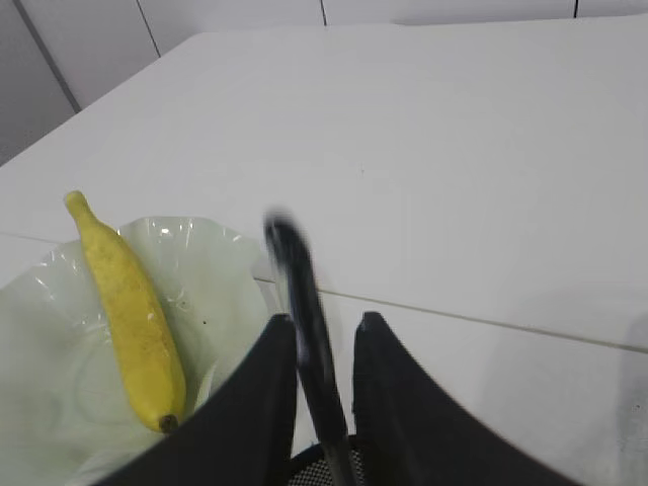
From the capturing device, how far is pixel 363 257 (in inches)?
16.24

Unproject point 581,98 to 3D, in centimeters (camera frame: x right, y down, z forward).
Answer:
(27.7, -13.5, 54.3)

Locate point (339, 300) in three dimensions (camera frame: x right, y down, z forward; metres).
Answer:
(0.010, 0.059, 0.380)

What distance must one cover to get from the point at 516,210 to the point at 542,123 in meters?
0.15

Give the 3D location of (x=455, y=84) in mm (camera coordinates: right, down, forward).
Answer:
(162, -175, 628)

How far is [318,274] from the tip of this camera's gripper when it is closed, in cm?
28.6

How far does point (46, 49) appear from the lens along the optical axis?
1.24 metres

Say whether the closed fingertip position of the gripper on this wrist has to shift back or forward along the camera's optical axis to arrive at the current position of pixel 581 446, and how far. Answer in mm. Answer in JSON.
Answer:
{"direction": "forward", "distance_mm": 144}

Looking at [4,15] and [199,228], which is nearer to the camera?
[199,228]

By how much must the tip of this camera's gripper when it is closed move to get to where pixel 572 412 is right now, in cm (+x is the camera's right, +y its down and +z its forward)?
(13.9, 8.0, 15.9)

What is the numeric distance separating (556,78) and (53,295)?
57.0 centimetres

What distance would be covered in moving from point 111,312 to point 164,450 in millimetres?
329

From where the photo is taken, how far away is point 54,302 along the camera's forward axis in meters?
0.39

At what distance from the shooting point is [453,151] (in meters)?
0.51

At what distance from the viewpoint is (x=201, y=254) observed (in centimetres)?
39.9

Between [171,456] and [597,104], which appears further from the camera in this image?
[597,104]

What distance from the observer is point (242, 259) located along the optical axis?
369 mm

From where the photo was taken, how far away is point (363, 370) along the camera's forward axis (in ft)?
0.33

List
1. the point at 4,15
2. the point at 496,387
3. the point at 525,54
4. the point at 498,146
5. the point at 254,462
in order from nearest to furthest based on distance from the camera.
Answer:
1. the point at 254,462
2. the point at 496,387
3. the point at 498,146
4. the point at 525,54
5. the point at 4,15

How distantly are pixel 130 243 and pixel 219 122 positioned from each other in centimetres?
30.9

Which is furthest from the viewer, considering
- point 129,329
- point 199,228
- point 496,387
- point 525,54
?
point 525,54

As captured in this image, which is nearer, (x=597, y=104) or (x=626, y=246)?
(x=626, y=246)

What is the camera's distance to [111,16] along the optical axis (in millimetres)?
1083

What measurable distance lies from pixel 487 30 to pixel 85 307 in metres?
0.65

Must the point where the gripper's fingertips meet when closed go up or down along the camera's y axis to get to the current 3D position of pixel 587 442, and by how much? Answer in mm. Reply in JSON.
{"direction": "down", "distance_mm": 91}

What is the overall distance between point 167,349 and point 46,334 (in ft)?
0.40

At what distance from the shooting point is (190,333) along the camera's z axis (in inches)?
14.88
